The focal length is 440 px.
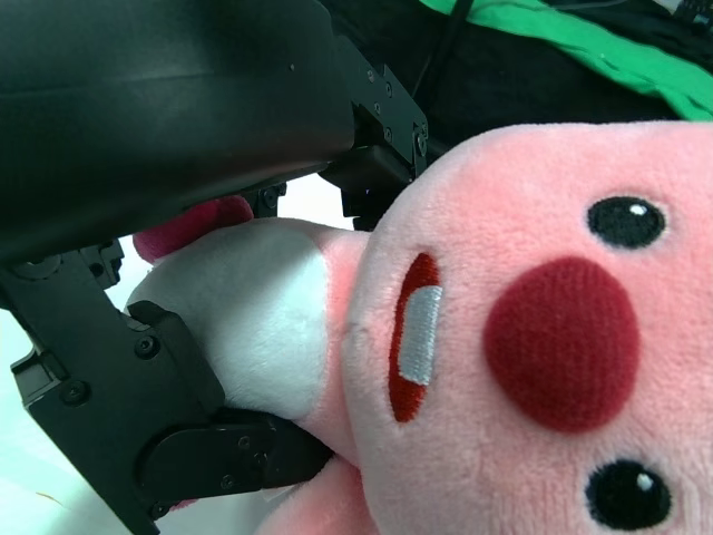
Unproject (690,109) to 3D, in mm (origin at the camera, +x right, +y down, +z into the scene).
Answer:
(479, -231, 638)

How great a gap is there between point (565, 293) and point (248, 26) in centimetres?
6.6

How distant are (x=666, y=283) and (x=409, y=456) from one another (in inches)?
2.02

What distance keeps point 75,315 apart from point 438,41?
2.259ft

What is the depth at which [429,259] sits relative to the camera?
0.271ft

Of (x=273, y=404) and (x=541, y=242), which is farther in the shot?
(x=273, y=404)

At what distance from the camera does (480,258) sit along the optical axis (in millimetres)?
77

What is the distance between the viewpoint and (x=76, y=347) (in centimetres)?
8.1

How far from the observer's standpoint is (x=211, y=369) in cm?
9.6

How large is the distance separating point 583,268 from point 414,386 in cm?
3.5

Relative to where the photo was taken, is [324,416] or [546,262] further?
[324,416]

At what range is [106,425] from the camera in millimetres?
84

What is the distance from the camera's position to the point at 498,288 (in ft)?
0.247

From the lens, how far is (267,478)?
0.337 feet

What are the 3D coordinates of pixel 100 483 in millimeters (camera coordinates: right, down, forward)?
(-51, 42, 85)

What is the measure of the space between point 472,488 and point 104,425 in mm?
69

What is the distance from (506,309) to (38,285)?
3.17 inches

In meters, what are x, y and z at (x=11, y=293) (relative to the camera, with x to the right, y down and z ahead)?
(-0.060, 0.004, 0.074)

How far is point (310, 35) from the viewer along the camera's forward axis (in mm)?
83

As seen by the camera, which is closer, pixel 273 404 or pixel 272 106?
pixel 272 106

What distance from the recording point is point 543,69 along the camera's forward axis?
2.165ft
